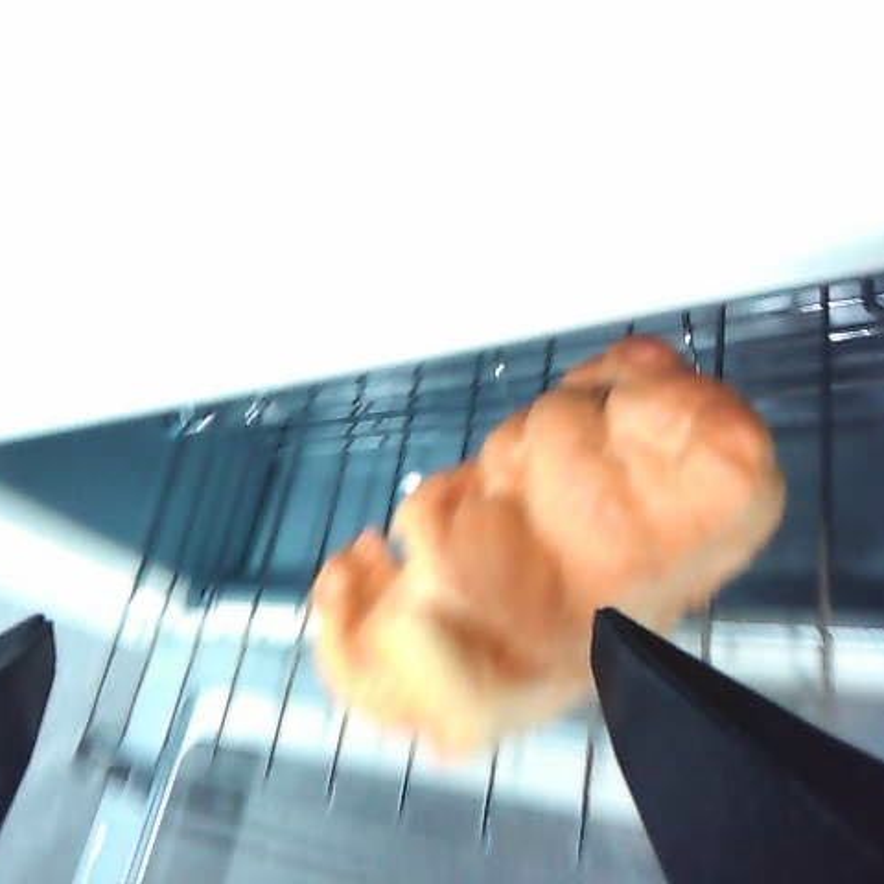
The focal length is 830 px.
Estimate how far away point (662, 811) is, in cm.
10.2
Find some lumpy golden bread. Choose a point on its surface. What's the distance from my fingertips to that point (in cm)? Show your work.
Where the fingertips would meet: at (329, 638), depth ≈ 12.3 cm
Lumpy golden bread: at (628, 492), depth ≈ 16.1 cm
Ahead = object depth - fingertip depth = 16.1 - 12.3 = 3.8 cm
Right of the fingertips ≈ 5.8 cm
Down from the fingertips ≈ -1.9 cm
Straight-line distance = √(ahead² + right² + down²) = √(3.8² + 5.8² + (-1.9)²) = 7.2 cm
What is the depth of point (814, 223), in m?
0.069
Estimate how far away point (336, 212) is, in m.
0.107
